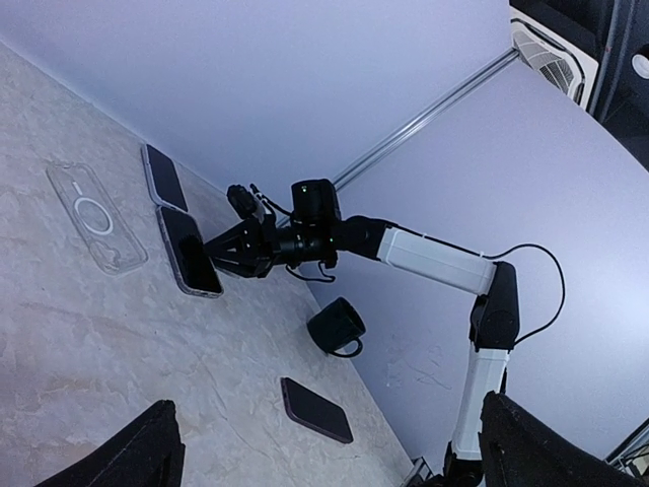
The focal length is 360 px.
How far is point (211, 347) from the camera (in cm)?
39.5
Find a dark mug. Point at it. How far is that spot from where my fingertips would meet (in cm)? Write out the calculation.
Where the fingertips would meet: pixel (330, 421), depth ≈ 9.4 cm
Dark mug: pixel (337, 327), depth ≈ 67.8 cm
Ahead = object depth - fingertip depth = 67.8 - 9.4 = 58.4 cm
Right of the fingertips ≈ 2.1 cm
Down from the fingertips ≈ 10.9 cm
Distance = √(ahead² + right² + down²) = √(58.4² + 2.1² + 10.9²) = 59.4 cm
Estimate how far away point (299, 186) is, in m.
0.554
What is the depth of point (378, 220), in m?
0.539
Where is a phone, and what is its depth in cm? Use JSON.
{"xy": [309, 410], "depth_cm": 46.6}
